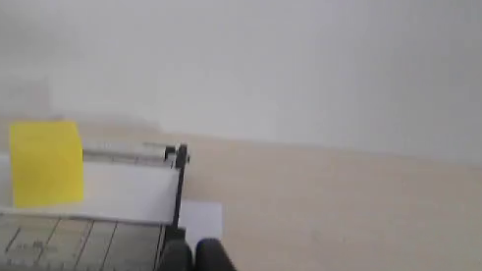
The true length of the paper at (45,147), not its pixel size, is 8.4 centimeters.
